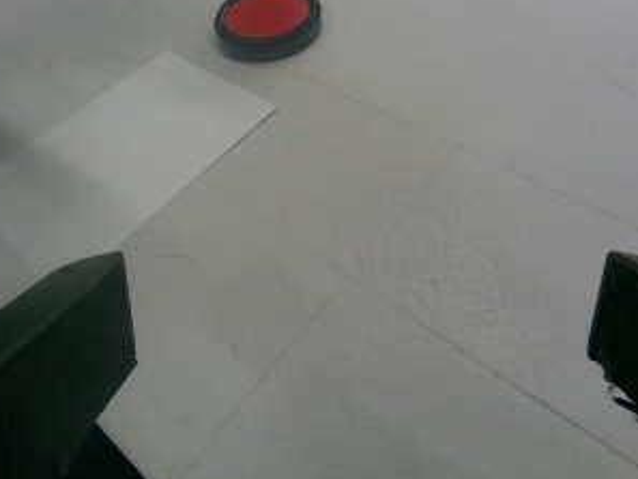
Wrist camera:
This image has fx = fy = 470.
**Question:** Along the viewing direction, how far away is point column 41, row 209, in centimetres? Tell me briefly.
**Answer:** Point column 41, row 209 has a depth from the camera of 24.1 centimetres.

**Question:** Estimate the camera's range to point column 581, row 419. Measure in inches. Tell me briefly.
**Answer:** The z-distance from the camera to point column 581, row 419 is 6.4 inches.

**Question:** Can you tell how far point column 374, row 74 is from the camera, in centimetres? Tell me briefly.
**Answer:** The depth of point column 374, row 74 is 27.2 centimetres.

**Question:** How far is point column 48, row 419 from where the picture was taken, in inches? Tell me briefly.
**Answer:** The camera sees point column 48, row 419 at a depth of 2.4 inches.

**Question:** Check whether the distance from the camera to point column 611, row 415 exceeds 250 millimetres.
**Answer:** Nope.

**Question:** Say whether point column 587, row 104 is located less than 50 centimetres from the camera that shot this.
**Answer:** Yep.

